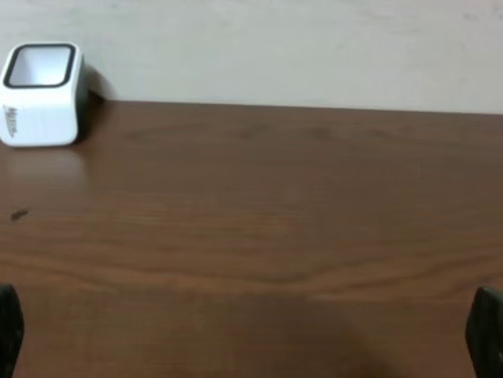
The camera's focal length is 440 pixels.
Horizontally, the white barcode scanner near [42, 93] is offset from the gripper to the left.
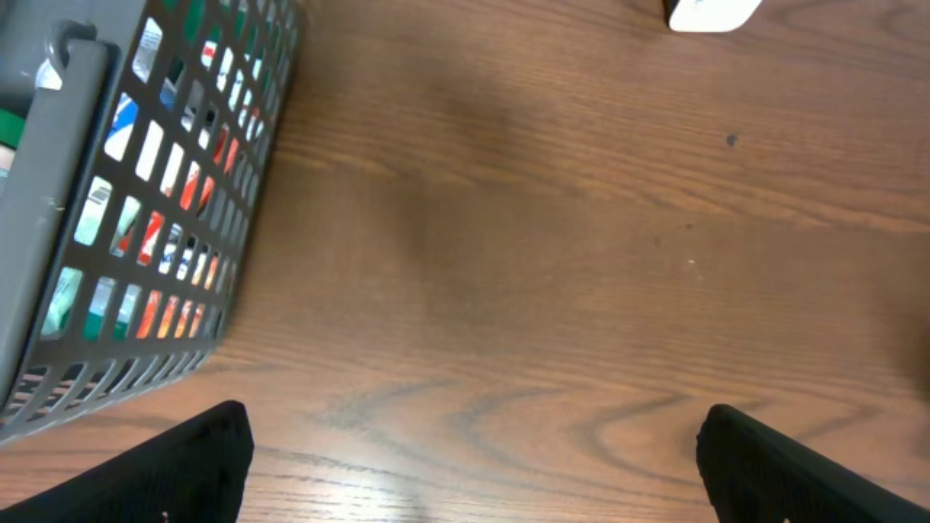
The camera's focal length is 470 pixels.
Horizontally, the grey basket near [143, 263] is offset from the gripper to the left.
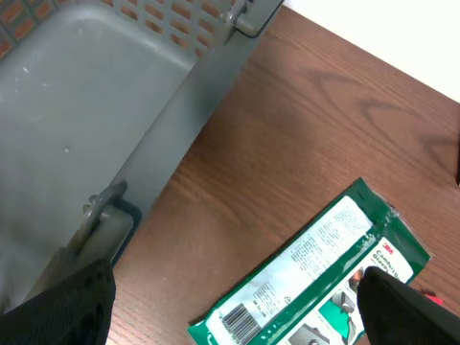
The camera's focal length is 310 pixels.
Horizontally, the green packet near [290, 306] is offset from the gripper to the right.
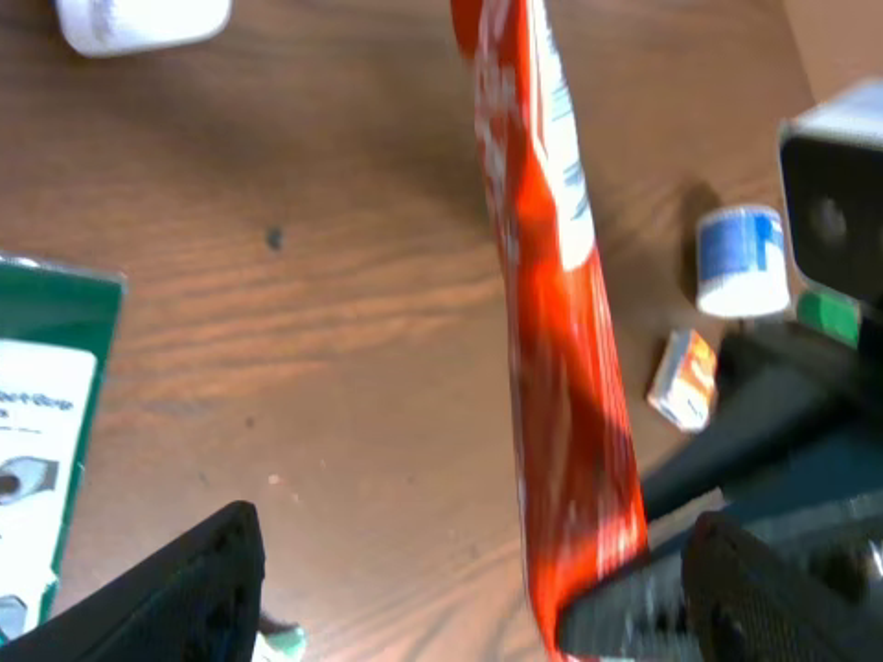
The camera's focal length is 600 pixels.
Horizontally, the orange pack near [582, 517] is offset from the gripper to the right.
